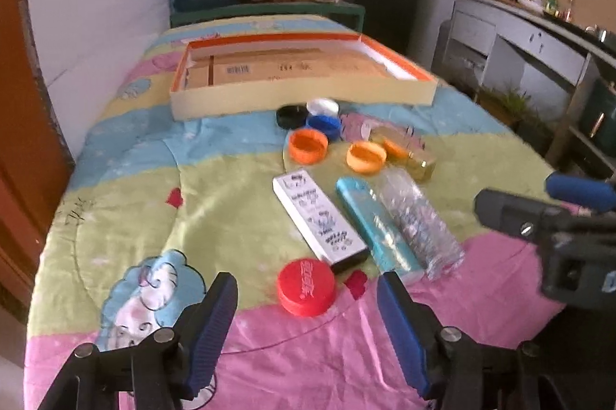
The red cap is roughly 2.9 cm across.
